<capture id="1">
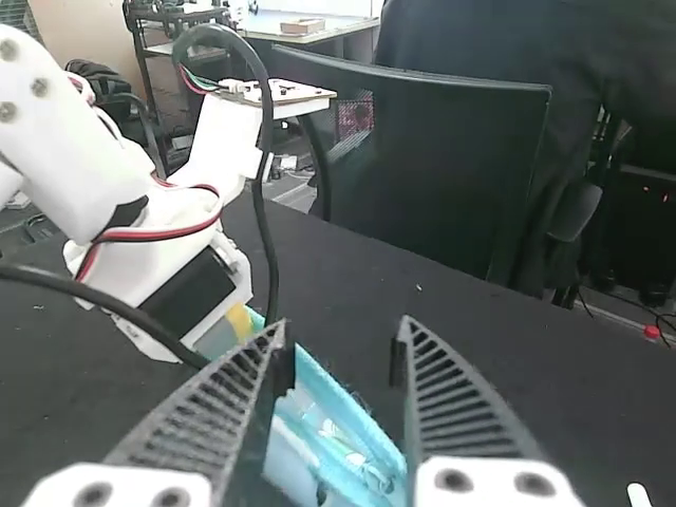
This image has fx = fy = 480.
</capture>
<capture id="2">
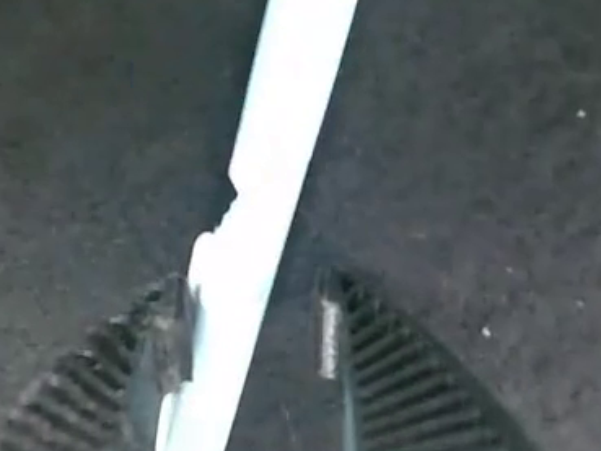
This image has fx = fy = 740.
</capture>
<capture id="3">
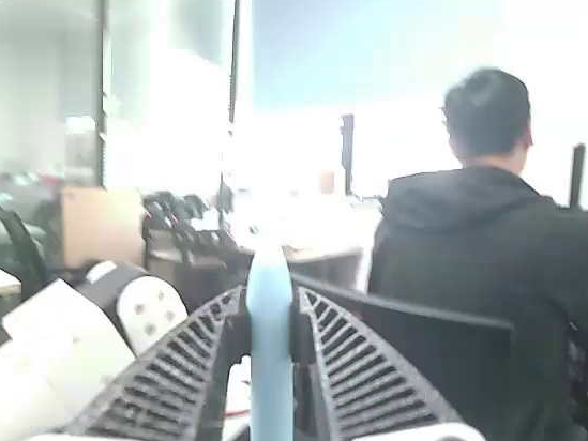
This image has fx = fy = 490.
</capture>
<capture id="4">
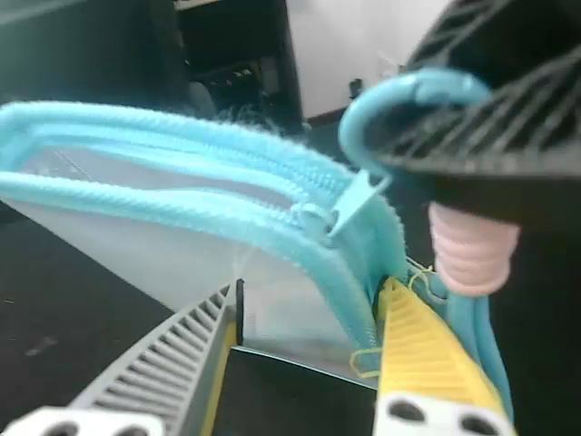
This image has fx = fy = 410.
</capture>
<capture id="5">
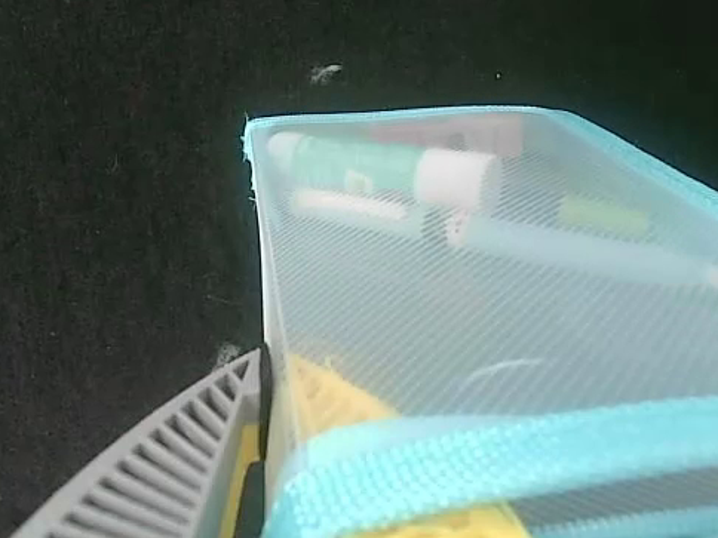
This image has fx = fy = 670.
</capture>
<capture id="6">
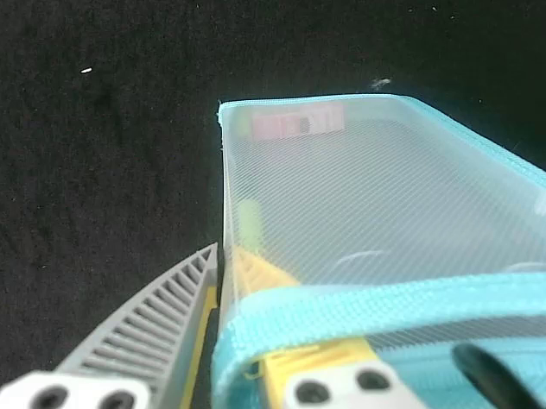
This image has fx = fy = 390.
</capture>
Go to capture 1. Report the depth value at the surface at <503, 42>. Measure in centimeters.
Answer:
62.5
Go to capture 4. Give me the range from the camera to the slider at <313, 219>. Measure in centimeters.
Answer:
11.5
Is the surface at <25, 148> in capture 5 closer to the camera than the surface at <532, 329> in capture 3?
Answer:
Yes.
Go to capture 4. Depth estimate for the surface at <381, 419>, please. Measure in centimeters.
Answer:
7.9
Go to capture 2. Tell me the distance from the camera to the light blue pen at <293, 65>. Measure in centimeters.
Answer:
10.6
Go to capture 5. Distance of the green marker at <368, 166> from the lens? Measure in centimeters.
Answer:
24.1
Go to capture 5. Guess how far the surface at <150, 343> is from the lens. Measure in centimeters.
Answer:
28.0
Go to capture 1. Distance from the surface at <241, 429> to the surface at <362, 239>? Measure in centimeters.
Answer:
49.1
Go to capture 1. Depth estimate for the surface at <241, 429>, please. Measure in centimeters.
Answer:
8.9
